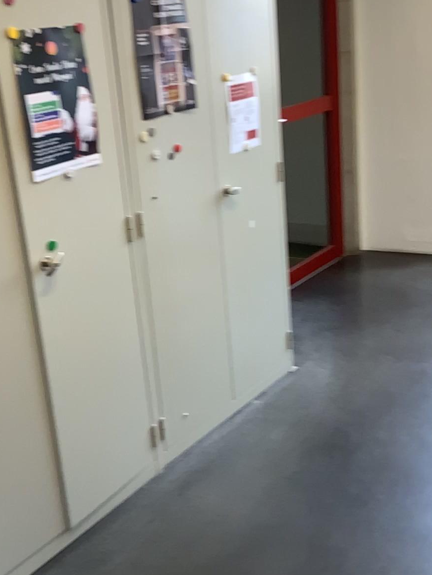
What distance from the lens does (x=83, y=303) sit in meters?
2.56

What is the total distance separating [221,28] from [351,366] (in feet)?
5.41

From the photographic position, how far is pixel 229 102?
314 centimetres

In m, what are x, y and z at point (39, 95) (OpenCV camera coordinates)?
(-0.52, -0.57, 2.28)

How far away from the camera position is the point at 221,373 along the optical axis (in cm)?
336

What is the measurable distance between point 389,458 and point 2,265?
1.58m

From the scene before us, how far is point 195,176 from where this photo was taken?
3031 millimetres

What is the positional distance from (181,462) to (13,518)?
0.79 metres

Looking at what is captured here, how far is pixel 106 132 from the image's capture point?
8.43 feet

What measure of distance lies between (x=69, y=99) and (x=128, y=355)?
36.7 inches

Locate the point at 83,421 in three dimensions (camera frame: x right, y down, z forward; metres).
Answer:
(-0.44, 0.45, 2.63)

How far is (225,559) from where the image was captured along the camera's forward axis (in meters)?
2.46

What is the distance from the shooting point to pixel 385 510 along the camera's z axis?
264 cm

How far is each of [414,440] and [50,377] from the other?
56.2 inches

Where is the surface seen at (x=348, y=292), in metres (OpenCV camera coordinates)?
(0.77, 0.02, 4.65)

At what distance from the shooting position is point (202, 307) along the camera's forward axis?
3194 mm

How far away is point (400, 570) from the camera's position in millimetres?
2357
